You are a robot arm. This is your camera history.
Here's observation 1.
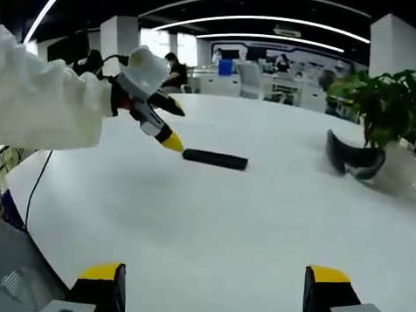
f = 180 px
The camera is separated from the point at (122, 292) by 7.1 centimeters.
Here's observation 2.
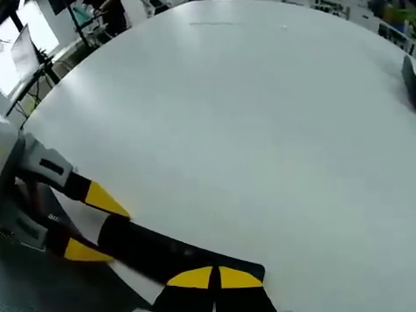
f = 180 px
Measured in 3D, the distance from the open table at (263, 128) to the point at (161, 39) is 45.1 centimeters.
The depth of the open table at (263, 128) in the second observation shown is 20.3 centimeters.
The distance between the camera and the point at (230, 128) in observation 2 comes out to 21.1 centimeters.
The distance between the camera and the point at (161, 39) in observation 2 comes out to 45.4 centimeters.
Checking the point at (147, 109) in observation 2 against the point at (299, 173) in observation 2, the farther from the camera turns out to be the point at (147, 109) in observation 2.
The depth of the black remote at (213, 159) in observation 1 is 41.5 centimeters.
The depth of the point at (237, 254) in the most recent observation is 13.7 centimeters.
